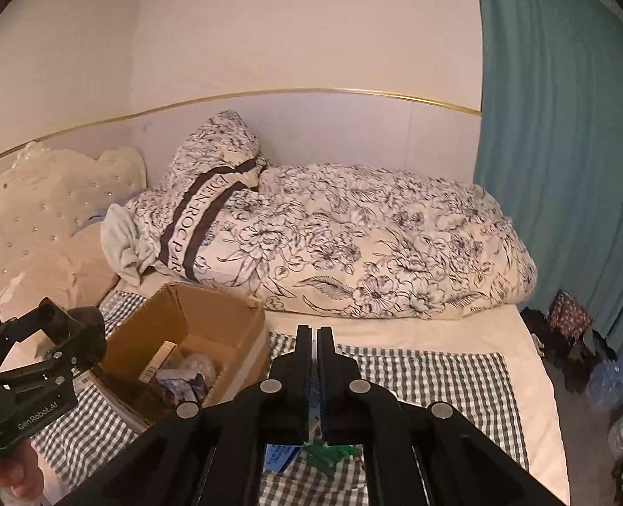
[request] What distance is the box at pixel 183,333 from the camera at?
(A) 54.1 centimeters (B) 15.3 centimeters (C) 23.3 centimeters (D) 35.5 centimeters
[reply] A
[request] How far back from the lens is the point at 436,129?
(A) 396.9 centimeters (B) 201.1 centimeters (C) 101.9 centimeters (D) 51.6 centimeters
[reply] C
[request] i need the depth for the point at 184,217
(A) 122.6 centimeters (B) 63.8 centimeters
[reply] B
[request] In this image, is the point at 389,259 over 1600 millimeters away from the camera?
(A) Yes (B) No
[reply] B
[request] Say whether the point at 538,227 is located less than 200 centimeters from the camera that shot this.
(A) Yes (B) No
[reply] A
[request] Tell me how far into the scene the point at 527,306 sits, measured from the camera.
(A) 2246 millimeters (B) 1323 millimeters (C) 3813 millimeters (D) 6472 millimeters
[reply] B
